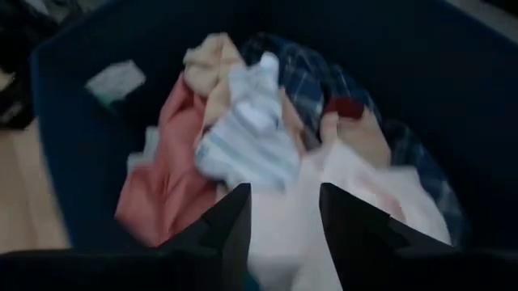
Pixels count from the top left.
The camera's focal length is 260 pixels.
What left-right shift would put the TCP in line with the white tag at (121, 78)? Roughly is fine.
Left 157 millimetres

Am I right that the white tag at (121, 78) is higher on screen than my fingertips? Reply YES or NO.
YES

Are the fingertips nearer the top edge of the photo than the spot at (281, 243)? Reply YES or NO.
YES

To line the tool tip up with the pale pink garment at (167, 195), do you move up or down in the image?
Down

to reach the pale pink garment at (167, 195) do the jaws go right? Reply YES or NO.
NO

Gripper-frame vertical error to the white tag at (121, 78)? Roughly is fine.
Up 27 millimetres

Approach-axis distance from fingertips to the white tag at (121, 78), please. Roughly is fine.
186 millimetres

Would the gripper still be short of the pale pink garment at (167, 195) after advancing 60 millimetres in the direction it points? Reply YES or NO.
YES

